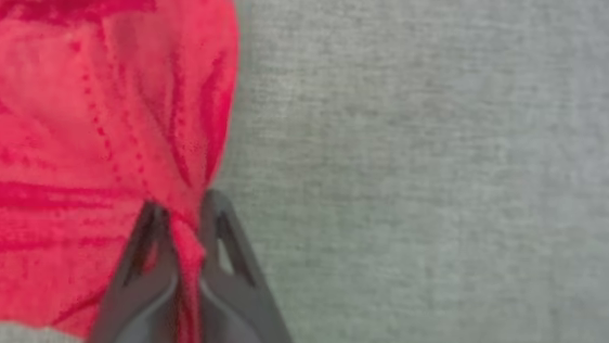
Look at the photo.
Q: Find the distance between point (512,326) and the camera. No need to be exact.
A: 14 centimeters
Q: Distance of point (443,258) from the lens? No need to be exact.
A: 14 centimeters
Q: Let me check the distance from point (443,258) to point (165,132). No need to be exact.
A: 8 centimeters
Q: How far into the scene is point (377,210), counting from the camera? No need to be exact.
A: 14 centimeters
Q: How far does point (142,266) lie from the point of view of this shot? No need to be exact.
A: 8 centimeters
